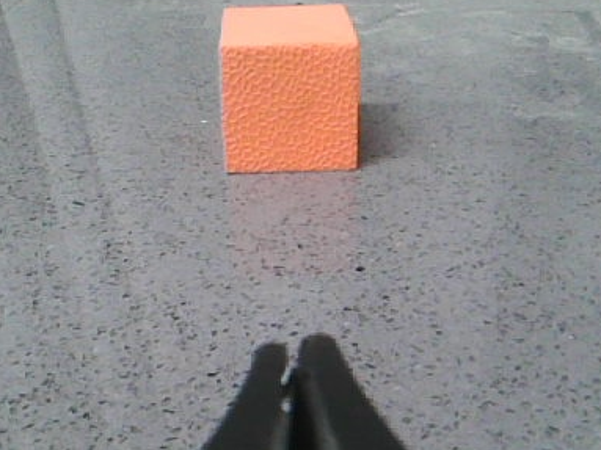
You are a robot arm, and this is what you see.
remaining TCP advance to the orange cube (metres): 0.226
sideways alignment to the orange cube (metres; count left as positive): 0.006
